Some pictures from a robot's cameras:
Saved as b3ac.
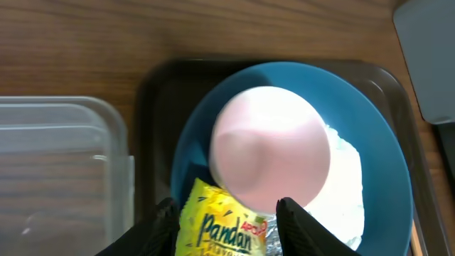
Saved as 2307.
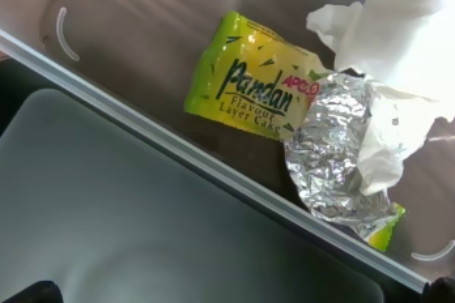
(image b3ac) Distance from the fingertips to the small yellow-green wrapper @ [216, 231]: 7.7 centimetres.
